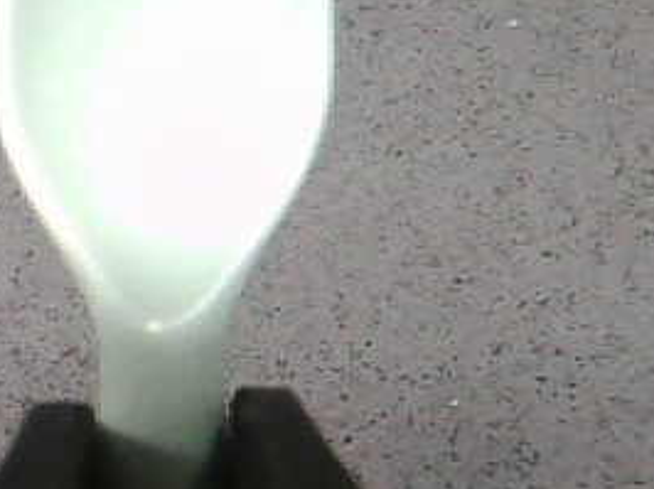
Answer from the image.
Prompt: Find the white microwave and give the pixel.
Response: white microwave not found

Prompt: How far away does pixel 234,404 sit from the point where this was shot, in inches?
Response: 5.2 inches

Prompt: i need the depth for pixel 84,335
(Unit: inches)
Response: 15.6 inches

